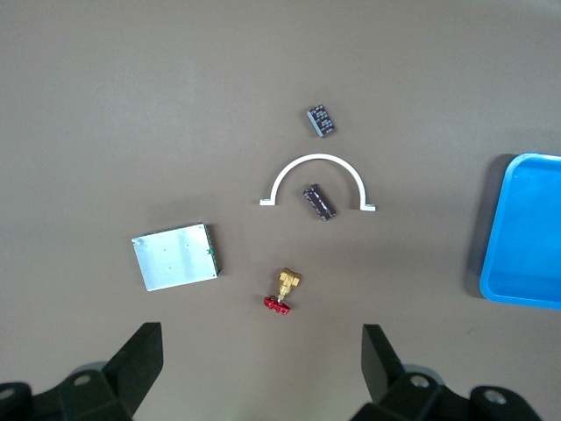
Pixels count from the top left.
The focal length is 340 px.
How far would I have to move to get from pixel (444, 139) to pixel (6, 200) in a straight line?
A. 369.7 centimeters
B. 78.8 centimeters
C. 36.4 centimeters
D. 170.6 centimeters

B. 78.8 centimeters

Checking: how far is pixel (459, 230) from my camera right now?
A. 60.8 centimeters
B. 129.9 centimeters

A. 60.8 centimeters

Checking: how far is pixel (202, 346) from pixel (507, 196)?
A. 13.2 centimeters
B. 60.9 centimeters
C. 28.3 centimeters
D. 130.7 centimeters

B. 60.9 centimeters

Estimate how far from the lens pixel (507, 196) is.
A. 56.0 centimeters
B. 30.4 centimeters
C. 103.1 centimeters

A. 56.0 centimeters

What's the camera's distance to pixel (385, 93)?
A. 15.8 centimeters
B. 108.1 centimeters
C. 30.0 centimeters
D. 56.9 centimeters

D. 56.9 centimeters

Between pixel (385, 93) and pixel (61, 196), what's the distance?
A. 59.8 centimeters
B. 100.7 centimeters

A. 59.8 centimeters

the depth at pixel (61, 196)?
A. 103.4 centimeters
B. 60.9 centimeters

B. 60.9 centimeters

